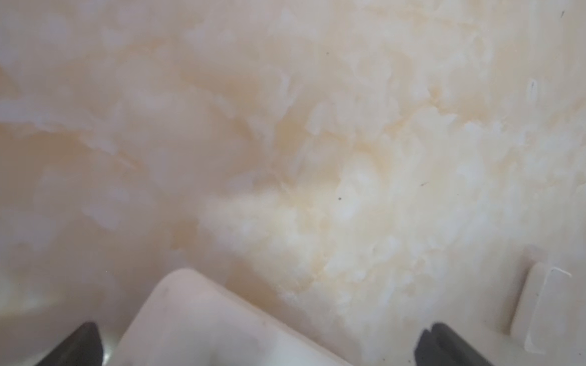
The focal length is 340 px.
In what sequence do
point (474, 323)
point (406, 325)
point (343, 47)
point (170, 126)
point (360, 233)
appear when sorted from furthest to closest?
point (474, 323) > point (406, 325) > point (360, 233) > point (343, 47) > point (170, 126)

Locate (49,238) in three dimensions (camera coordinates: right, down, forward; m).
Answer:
(-0.069, 0.015, 0.090)

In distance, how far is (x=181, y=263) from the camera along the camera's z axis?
113mm

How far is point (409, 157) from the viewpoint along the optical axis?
0.16 metres

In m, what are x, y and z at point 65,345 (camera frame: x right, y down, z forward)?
(-0.056, 0.037, 0.081)

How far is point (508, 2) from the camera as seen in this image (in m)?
0.18

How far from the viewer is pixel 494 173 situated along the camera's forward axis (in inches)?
8.06

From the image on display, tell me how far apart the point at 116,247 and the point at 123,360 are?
0.03 metres

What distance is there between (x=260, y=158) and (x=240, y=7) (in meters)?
0.05

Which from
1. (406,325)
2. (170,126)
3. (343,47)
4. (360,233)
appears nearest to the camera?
(170,126)

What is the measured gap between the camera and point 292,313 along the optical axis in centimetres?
14.4

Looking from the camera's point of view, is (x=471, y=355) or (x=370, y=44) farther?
(x=370, y=44)

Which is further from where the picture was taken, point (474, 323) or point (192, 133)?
point (474, 323)

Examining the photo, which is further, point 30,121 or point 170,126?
point 170,126

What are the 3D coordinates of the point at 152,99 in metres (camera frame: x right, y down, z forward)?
(-0.043, -0.024, 0.097)

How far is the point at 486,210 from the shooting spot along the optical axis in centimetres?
20.7

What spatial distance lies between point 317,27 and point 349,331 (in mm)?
126

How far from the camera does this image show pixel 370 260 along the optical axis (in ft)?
0.53

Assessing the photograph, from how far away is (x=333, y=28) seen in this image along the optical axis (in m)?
0.13

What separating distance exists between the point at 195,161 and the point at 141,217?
0.02 m

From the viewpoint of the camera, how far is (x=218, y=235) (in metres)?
0.12

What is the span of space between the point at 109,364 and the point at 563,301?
332 mm

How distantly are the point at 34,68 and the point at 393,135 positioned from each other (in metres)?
0.14
